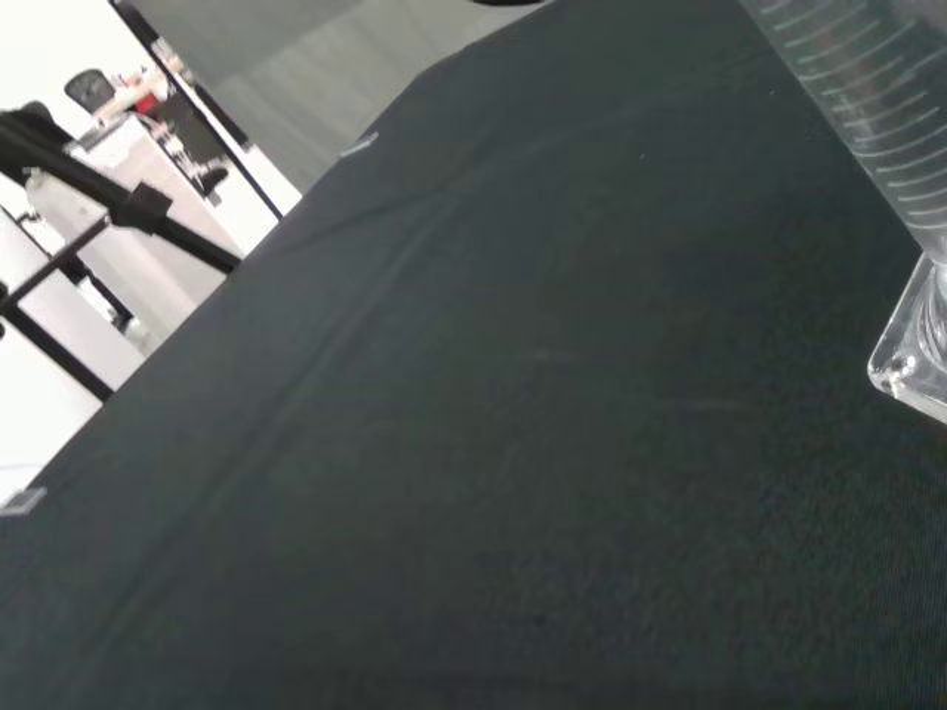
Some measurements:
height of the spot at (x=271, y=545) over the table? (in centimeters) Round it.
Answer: Approx. 0 centimetres.
